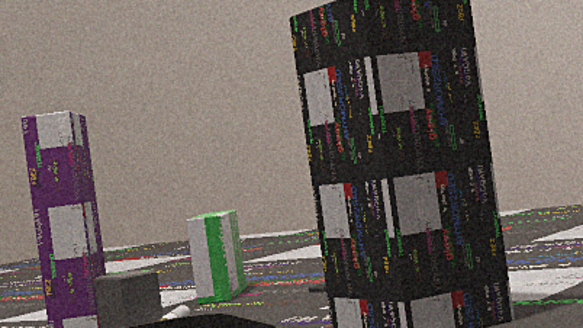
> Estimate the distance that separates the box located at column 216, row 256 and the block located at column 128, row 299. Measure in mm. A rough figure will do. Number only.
143
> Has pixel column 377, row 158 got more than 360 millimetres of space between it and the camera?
Yes.
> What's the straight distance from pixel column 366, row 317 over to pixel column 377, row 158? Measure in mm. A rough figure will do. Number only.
95
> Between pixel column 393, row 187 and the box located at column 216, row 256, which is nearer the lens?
pixel column 393, row 187
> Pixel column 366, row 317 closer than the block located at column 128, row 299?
Yes.
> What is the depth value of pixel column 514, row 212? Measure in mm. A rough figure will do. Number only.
1562
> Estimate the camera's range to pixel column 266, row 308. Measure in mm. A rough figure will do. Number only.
878
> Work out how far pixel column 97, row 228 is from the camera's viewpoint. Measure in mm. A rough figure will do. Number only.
943
